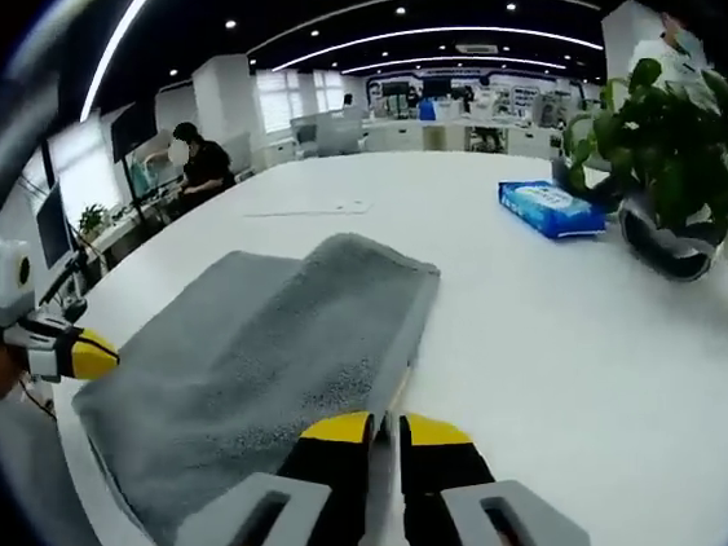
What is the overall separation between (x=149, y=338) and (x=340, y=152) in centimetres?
230.5

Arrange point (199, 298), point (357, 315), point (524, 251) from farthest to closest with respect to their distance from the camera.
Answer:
point (199, 298) → point (524, 251) → point (357, 315)

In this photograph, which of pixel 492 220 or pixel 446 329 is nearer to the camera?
pixel 446 329

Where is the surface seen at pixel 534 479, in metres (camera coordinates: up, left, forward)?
(-0.114, -0.093, 0.096)

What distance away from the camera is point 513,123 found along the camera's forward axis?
7.056 ft

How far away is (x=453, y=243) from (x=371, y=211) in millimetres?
178

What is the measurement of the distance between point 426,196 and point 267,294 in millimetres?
338

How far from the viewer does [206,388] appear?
0.179 metres

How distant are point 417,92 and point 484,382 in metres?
6.042

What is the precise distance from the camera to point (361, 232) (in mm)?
389

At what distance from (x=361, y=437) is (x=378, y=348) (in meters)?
0.113

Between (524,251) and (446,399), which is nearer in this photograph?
(446,399)

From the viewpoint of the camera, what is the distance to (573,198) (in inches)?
12.50

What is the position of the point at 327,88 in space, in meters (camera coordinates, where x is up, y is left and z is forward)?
(4.750, 1.003, 5.830)

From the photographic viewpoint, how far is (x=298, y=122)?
2.405 m

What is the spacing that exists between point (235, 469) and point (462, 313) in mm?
209

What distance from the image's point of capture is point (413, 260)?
0.943 feet

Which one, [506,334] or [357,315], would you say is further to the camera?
[357,315]

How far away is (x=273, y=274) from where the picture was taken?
0.327m

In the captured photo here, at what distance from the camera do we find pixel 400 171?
67.9 cm

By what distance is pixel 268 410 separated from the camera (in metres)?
0.159

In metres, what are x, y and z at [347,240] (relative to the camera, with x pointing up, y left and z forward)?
(0.034, 0.017, 0.281)

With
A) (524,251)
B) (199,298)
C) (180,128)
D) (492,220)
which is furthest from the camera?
(180,128)
